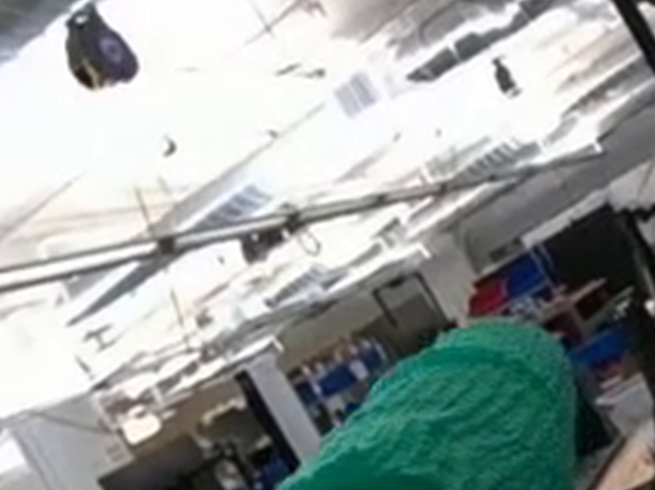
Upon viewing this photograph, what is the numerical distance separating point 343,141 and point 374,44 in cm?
52.5

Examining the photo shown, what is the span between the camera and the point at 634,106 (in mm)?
5162

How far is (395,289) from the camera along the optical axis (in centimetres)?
529.3

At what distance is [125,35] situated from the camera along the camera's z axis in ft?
13.97

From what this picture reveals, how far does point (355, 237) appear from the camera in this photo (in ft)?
17.89

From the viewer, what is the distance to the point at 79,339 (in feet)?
17.01

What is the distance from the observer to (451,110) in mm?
5412

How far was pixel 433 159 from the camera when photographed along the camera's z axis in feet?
17.84

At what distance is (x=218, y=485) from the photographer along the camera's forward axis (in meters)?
4.47

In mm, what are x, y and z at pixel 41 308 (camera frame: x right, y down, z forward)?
(-1339, 324, 5188)

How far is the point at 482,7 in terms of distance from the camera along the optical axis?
5.31m

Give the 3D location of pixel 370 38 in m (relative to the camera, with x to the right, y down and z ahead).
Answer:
(0.250, -1.057, 5.386)

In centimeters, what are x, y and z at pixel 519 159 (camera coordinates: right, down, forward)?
(103.0, -45.3, 533.2)
